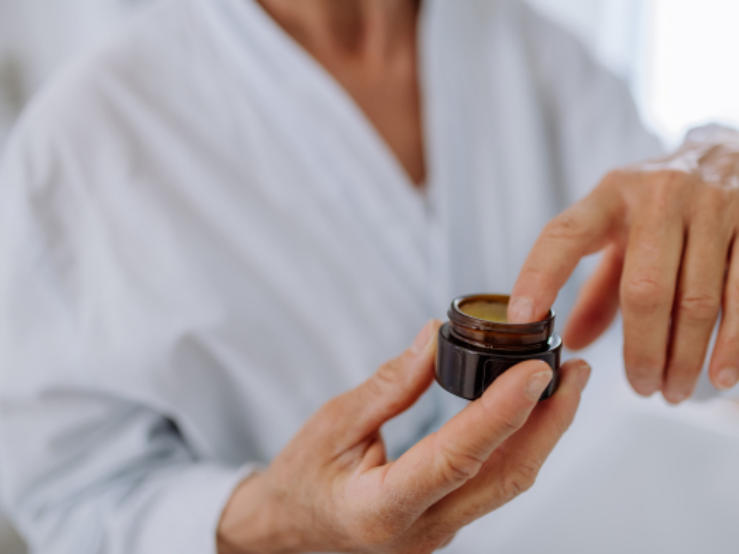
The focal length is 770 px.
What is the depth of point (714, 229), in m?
0.349
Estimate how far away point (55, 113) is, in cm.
46.4
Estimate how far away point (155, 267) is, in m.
0.465
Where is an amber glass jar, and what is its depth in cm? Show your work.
Position in the image: (491, 346)
Opposite edges: (437, 350), (560, 339)
Apparent size = √((560 − 437)² + (350 − 339)²) = 123 px
Actual size ≈ 5.0 cm
Depth = focal length × actual size ÷ apparent size = 770 × 5.0 ÷ 123 = 31.3 cm
